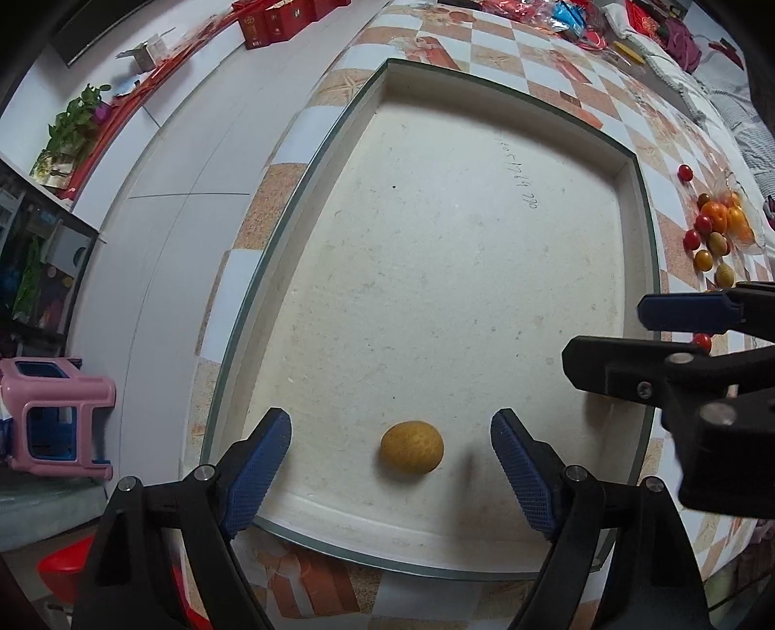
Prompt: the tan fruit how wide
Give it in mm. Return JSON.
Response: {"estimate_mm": 27}

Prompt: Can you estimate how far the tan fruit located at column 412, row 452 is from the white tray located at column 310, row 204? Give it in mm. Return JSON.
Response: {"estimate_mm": 128}

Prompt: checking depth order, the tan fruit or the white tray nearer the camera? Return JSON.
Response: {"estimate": "tan fruit"}

